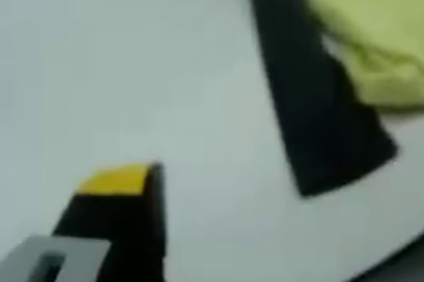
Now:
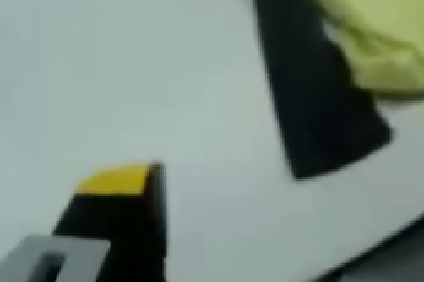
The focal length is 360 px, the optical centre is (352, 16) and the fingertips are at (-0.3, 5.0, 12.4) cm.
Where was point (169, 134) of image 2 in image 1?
[170, 141]
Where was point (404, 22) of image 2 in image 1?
[405, 34]
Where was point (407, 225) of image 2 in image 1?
[415, 238]
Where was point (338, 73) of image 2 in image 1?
[341, 89]
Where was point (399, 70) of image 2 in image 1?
[402, 84]
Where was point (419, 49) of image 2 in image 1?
[422, 61]
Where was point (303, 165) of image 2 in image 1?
[309, 183]
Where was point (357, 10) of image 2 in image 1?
[357, 25]
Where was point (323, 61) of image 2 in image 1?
[325, 77]
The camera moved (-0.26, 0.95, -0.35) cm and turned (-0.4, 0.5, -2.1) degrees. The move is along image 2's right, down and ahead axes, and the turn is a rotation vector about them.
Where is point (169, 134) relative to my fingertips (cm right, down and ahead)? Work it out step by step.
Match in image 1: (170, 141)
Lens distortion: too large to triangulate
Depth by eye ≈ 23.2 cm
Right of the camera ≈ -13.5 cm
Down from the camera ≈ 8.7 cm
From the fingertips = (right, down, depth) - fingertips = (-13.5, 8.7, 23.2) - (-0.3, 5.0, 12.4) = (-13.2, 3.7, 10.8) cm
Between the fingers? no
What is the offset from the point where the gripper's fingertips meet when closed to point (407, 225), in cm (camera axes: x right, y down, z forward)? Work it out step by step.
Match in image 1: (415, 238)
Lens distortion: too large to triangulate
Depth by eye ≈ 23.2 cm
Right of the camera ≈ 4.1 cm
Down from the camera ≈ 15.4 cm
From the fingertips = (right, down, depth) - fingertips = (4.1, 15.4, 23.2) - (-0.3, 5.0, 12.4) = (4.4, 10.4, 10.8) cm
Between the fingers? no
